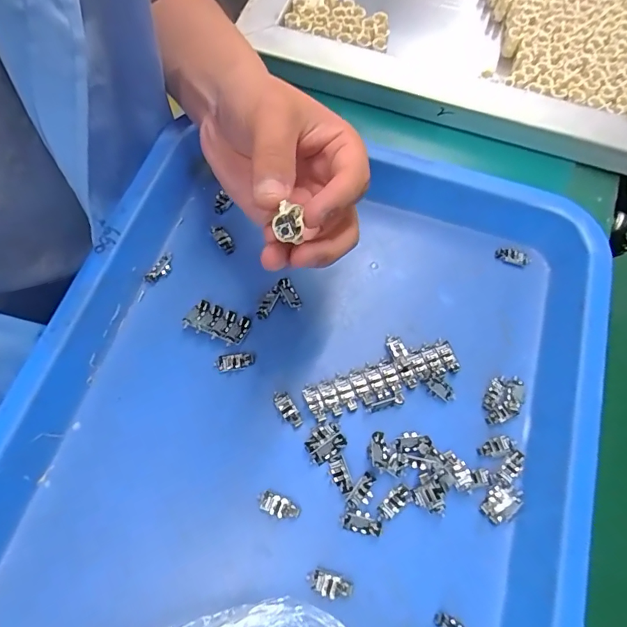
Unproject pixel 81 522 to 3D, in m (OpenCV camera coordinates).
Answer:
(-0.142, 0.128, 0.278)

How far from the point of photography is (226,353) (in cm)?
31.3

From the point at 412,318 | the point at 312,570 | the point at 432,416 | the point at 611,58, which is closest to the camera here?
the point at 312,570

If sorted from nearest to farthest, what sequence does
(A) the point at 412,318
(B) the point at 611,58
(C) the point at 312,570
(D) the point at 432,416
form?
(C) the point at 312,570 → (D) the point at 432,416 → (A) the point at 412,318 → (B) the point at 611,58

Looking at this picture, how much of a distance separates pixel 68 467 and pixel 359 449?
0.606ft

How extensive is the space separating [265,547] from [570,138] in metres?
0.399

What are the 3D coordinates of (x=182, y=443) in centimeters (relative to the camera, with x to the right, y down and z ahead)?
(-8.6, 8.6, 30.0)

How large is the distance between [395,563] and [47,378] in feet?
0.782

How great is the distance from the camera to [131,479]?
0.291 meters

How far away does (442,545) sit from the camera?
0.907ft

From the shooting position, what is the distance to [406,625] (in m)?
0.262

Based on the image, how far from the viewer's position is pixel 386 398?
0.991 feet

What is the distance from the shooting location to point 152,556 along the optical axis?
0.902 ft

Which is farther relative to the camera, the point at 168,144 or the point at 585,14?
the point at 585,14

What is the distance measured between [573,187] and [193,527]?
41.0 cm

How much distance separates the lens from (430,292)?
35.0 centimetres

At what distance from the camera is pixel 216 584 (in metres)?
0.268

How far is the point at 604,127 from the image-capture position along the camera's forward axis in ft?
1.266

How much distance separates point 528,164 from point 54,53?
372mm

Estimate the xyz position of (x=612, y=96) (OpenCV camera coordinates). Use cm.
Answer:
(26.2, -19.0, 39.9)

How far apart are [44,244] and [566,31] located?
491 mm

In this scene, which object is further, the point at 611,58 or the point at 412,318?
the point at 611,58

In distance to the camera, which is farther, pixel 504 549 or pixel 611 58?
pixel 611 58
